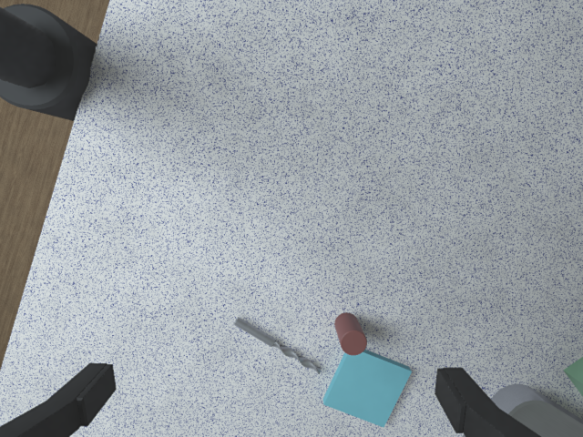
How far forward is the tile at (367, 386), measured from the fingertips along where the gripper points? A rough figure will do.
20 centimetres
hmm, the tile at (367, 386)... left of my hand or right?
Right
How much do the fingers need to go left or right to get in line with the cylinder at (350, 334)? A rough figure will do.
6 centimetres right
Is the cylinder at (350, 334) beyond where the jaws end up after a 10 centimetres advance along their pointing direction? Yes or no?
Yes
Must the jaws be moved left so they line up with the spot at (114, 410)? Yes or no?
Yes
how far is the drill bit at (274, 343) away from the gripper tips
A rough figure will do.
24 centimetres
